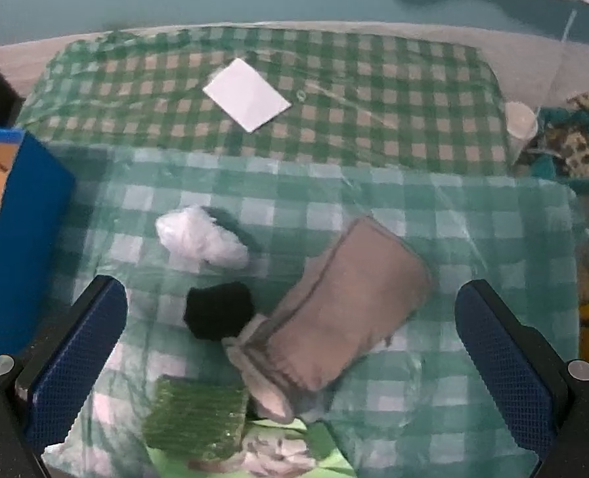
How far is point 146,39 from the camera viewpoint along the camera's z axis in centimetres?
89.4

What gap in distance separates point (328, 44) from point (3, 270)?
0.829 metres

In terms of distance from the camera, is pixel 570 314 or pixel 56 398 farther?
pixel 570 314

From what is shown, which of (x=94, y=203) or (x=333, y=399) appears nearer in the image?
(x=333, y=399)

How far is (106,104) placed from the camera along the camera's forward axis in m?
0.891

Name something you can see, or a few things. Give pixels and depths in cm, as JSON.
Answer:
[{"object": "white crumpled wad", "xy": [201, 239], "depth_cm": 37.8}, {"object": "black soft ball", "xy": [217, 308], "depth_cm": 35.0}, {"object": "green bubble-wrap pack", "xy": [194, 421], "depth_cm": 33.2}, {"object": "grey plush mitt", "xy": [345, 308], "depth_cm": 35.4}]

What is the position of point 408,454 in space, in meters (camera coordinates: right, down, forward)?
(0.109, 0.217, 0.348)

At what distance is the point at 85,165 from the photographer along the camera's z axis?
454mm

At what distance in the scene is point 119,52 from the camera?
90.5 cm

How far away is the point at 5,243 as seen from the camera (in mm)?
329

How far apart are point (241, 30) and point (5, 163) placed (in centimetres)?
66.2

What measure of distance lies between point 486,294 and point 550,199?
0.405 m

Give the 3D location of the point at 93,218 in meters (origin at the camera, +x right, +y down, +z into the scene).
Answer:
(-0.234, -0.017, 0.433)

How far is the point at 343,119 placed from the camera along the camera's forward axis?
33.58 inches

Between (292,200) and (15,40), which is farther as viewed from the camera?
(15,40)

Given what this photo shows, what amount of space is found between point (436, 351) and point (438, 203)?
160 mm

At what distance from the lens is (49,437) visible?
0.230 ft

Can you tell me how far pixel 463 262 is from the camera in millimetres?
405
